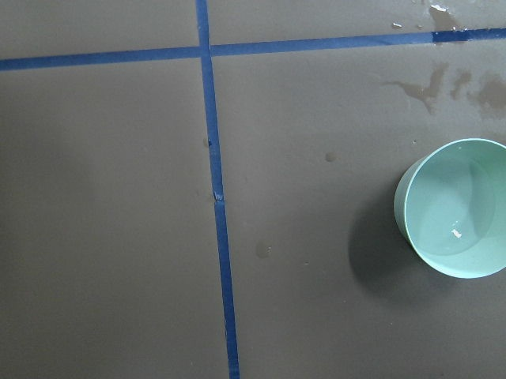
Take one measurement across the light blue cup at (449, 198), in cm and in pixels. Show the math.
Actual span ≈ 11.3 cm
Edges: (449, 144), (449, 275)
Apparent span = 275 - 144 = 131 px
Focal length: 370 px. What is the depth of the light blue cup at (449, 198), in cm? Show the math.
Distance = focal length × actual span / apparent span = 370 × 11.3 / 131 = 31.9 cm
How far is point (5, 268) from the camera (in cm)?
32.8
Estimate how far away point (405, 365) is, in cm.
35.9
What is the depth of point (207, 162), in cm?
33.4
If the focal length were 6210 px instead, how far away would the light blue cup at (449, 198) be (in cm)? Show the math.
Distance = focal length × actual span / apparent span = 6210 × 11.3 / 131 = 535.7 cm
